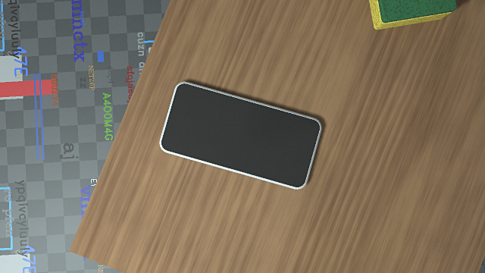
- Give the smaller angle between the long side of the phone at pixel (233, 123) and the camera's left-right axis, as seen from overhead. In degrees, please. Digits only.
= 16
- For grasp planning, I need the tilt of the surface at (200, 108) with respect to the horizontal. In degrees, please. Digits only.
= 0
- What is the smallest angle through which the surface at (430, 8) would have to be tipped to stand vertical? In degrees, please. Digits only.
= 89
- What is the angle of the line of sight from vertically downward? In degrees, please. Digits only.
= 2
